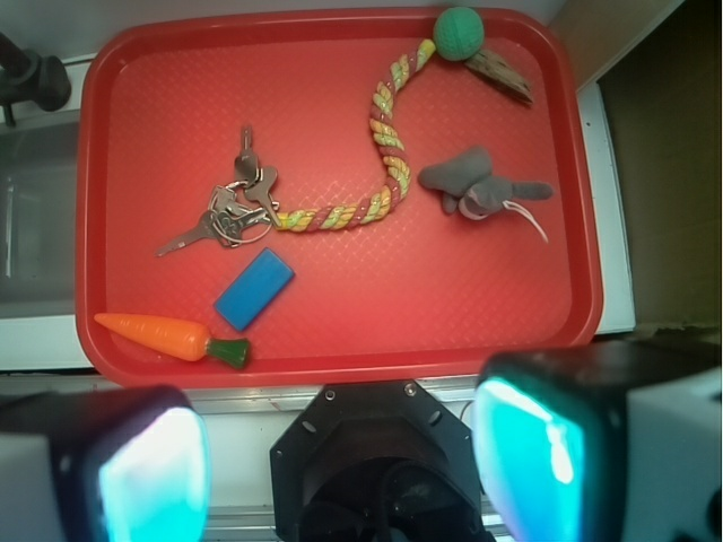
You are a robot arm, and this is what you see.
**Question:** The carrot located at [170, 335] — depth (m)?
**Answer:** roughly 0.264 metres

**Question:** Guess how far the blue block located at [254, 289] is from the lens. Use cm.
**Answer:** roughly 27.1 centimetres

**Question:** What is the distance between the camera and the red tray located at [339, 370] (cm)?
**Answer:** roughly 25.8 centimetres

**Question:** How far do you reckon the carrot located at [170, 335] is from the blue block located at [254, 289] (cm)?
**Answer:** roughly 6.9 centimetres

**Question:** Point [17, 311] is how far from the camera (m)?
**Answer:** roughly 0.289 metres

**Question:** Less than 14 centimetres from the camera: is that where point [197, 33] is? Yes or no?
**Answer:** no

